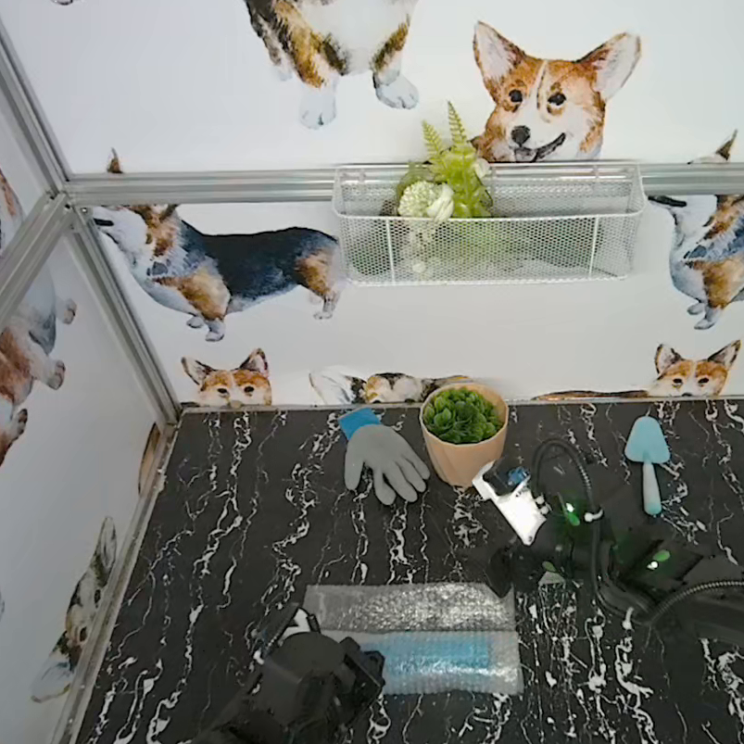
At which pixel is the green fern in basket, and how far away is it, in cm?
(449, 181), 83.7 cm
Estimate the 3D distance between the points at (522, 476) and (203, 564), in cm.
57.1
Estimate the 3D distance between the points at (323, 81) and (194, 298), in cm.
41.0
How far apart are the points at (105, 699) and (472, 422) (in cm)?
62.5
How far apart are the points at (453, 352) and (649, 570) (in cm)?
66.8
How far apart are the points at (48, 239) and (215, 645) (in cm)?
57.9
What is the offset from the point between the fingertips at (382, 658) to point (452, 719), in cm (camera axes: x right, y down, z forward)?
8.2, 9.7, 6.6
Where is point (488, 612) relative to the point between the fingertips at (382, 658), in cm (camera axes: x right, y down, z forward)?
13.0, -2.4, 14.1
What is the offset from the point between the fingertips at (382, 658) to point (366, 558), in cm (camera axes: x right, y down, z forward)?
-5.3, -8.8, 22.4
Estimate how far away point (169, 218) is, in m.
1.00
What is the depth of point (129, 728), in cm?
87.7
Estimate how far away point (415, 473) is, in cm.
111.4
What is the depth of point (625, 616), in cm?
63.7
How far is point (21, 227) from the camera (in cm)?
86.8
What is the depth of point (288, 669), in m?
0.59
